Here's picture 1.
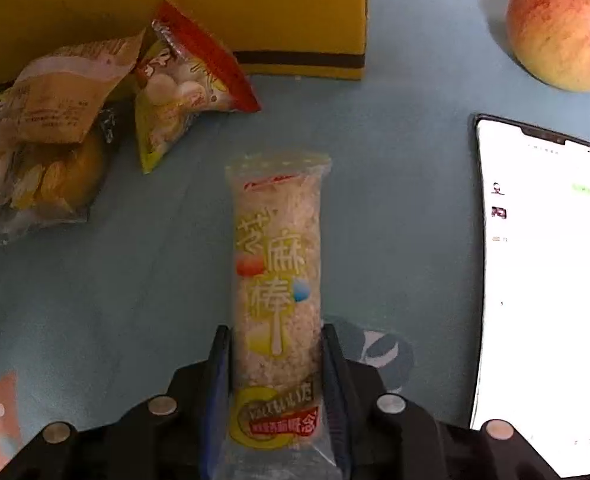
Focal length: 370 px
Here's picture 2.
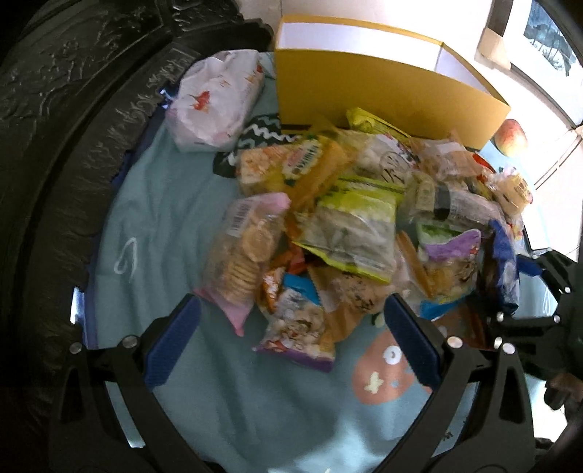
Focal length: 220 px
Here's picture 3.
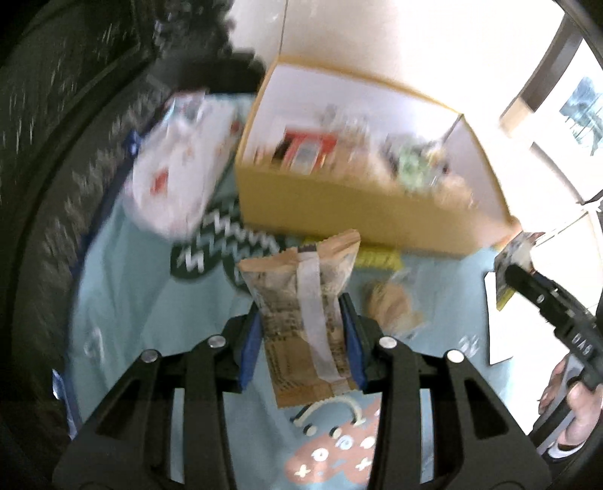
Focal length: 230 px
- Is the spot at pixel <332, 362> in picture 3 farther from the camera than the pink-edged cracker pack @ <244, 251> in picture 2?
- no
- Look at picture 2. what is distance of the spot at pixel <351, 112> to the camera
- approximately 21.7 cm
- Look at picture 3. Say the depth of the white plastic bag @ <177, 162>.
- approximately 22.2 cm
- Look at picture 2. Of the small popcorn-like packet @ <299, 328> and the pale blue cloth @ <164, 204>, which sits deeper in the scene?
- the pale blue cloth
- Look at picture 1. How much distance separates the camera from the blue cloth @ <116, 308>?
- approximately 13.9 cm
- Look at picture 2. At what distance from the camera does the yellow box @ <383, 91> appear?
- approximately 19.6 cm
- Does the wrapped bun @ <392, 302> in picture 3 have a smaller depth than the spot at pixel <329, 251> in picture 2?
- no
